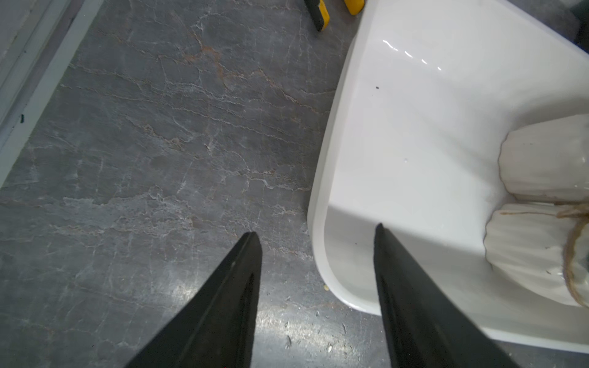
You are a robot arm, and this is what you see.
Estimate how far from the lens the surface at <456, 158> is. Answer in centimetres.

24.8 centimetres

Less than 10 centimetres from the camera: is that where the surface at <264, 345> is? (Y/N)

N

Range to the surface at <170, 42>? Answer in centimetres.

19.9 centimetres

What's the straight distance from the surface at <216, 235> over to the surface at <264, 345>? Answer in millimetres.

101 millimetres

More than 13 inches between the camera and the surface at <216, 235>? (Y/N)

N

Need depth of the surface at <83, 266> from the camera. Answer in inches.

6.2 inches

